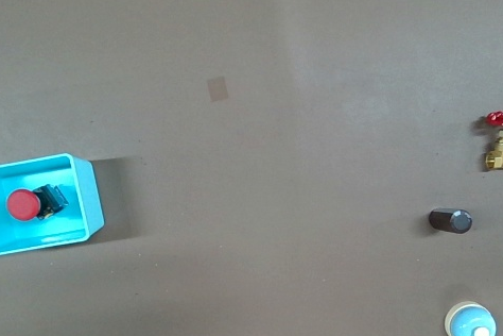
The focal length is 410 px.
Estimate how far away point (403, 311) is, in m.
0.584
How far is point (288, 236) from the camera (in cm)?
57.2
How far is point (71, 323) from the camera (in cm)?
59.0
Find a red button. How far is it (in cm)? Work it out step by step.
Pixel: (23, 204)
Edge pixels: (8, 197), (38, 212)
Span in pixels = sqrt((38 - 8)**2 + (212 - 197)**2) = 34 px
Real span ~ 3.8 cm
Distance = focal length * real span / span in pixels = 410 * 3.8 / 34 = 45.8 cm
